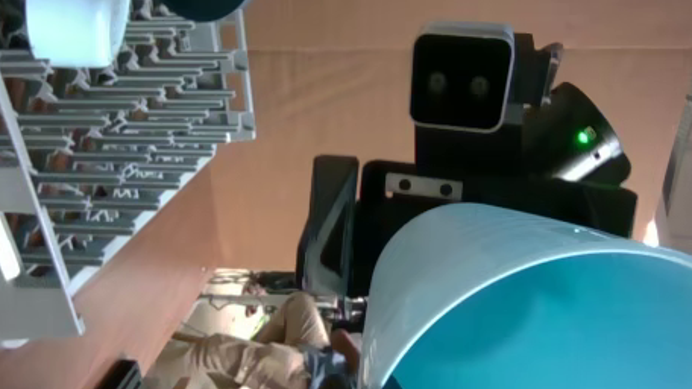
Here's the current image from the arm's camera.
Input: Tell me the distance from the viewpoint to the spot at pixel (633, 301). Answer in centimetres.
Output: Maybe 10.6 centimetres.
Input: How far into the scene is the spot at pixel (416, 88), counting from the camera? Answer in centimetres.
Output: 22.2 centimetres.
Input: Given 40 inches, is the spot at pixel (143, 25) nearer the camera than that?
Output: yep
